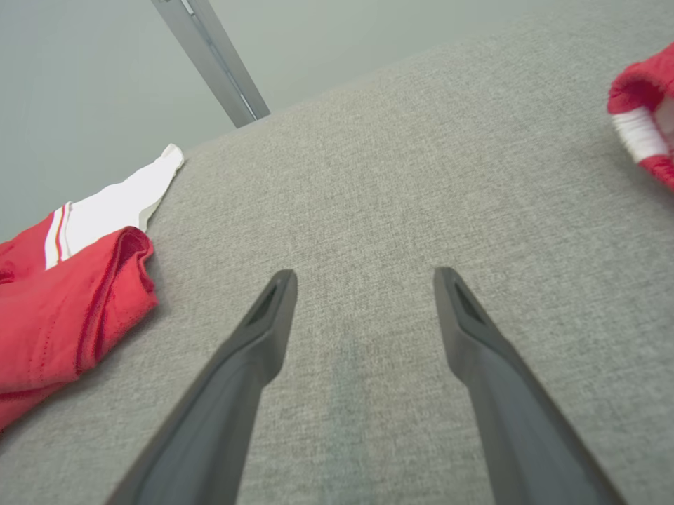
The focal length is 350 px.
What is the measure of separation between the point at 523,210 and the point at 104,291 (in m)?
0.196

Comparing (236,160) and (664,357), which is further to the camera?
(236,160)

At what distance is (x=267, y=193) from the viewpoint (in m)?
0.212

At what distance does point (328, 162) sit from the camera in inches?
8.27

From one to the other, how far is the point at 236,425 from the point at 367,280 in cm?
8.3

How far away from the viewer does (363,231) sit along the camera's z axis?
160mm

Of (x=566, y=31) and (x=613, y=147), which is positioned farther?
(x=566, y=31)

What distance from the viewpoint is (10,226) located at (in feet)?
2.571

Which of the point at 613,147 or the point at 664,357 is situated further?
the point at 613,147

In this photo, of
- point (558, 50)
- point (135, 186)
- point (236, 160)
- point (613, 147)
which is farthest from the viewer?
point (135, 186)

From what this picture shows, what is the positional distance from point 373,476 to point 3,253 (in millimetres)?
387

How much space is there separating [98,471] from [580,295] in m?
0.185

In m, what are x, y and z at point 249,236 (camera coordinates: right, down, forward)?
(-0.047, -0.009, 0.189)

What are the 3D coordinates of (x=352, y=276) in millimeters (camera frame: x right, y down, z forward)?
(6, 10, 145)

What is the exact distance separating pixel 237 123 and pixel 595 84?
604mm

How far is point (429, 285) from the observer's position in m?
0.129

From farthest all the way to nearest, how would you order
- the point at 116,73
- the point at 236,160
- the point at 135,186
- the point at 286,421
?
the point at 116,73, the point at 135,186, the point at 236,160, the point at 286,421

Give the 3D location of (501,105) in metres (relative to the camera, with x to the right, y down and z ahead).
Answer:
(0.091, -0.081, 0.186)

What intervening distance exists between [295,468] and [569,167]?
15.5 cm

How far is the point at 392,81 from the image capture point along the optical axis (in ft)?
0.884

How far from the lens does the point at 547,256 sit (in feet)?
0.391

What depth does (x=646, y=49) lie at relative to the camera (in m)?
0.177

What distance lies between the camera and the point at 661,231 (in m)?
0.109
